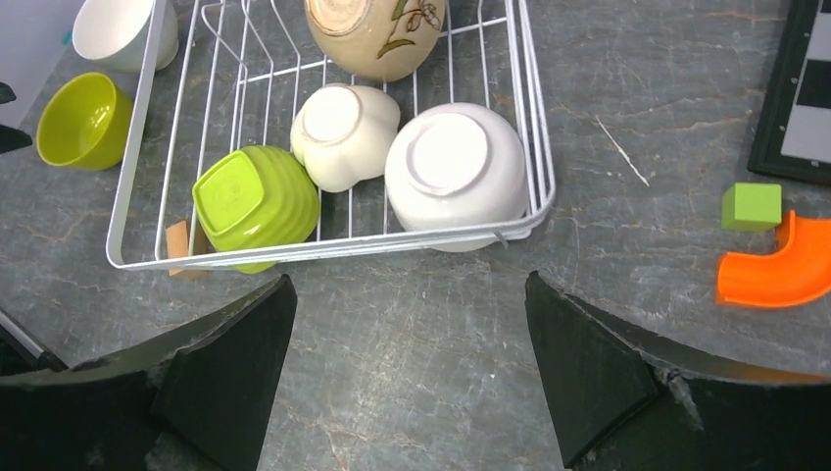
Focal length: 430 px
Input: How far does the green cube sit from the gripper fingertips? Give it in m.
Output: 0.246
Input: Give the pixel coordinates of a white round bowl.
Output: (456, 171)
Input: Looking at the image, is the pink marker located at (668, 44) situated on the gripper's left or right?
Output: Can't see any pink marker.
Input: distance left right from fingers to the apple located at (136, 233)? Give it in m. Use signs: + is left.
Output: Not in frame.
